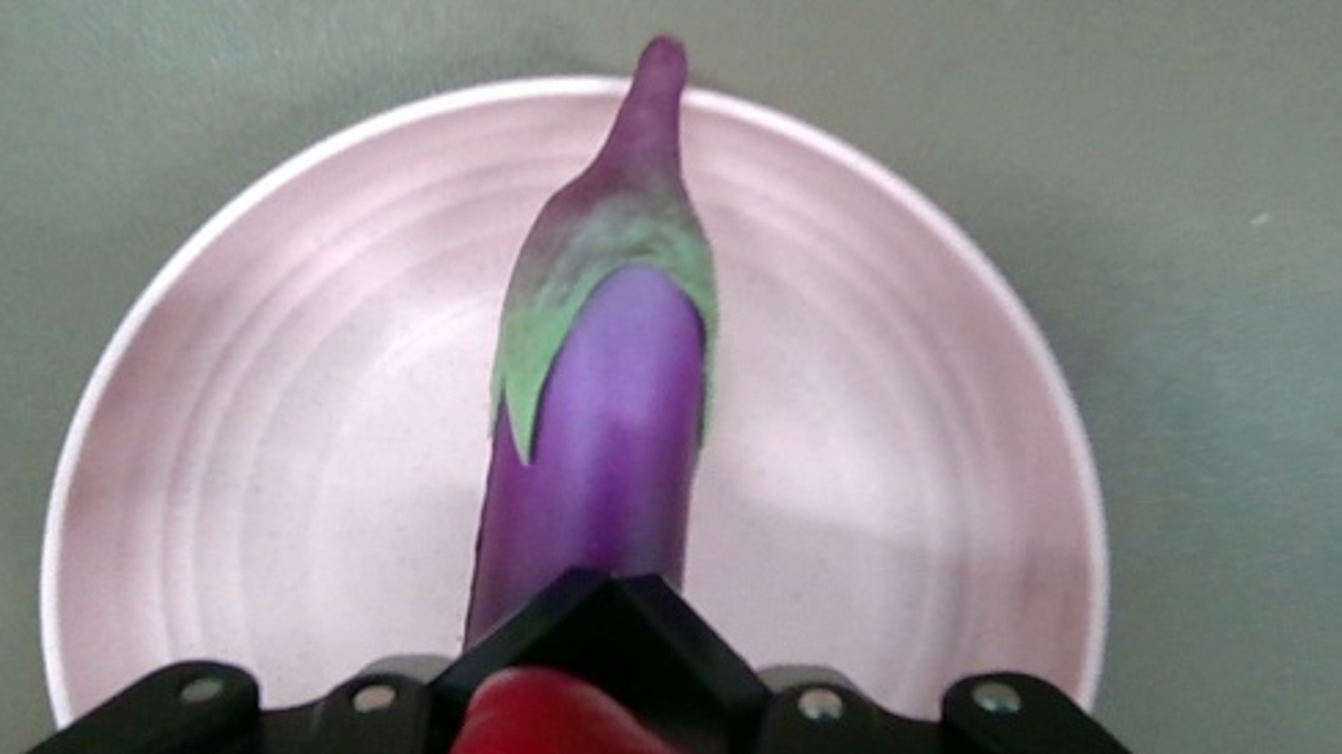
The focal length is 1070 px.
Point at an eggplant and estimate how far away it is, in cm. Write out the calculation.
Location: (603, 411)
Opposite edges: (499, 335), (707, 357)
Size in pixels = sqrt((707 - 499)^2 + (357 - 335)^2) = 209 px
Physical size ≈ 3.4 cm
Distance from the camera = focal length * physical size / size in pixels = 1070 * 3.4 / 209 = 17.4 cm
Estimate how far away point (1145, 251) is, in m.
0.227
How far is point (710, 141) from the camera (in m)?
0.198
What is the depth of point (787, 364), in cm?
21.3
